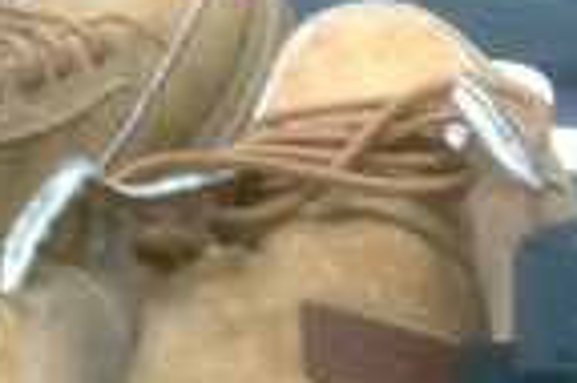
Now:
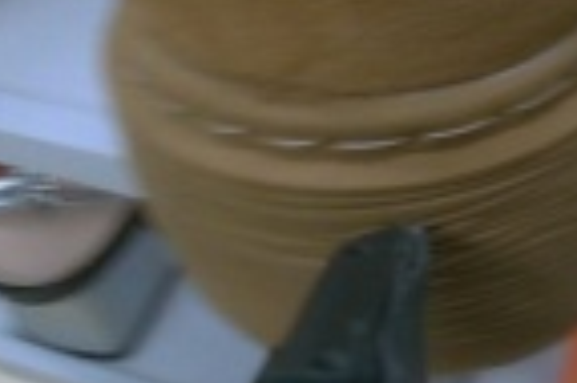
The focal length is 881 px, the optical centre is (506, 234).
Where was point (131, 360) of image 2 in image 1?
out of view
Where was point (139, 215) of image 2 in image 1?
out of view
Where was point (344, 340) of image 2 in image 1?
on the gripper
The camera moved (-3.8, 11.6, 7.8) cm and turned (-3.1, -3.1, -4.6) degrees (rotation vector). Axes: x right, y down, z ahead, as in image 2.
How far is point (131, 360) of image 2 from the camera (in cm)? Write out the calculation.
Match in image 1: out of view, so can't triangulate
Depth ≈ 32.2 cm
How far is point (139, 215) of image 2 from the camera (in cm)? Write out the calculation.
Match in image 1: out of view, so can't triangulate
Depth ≈ 30.7 cm
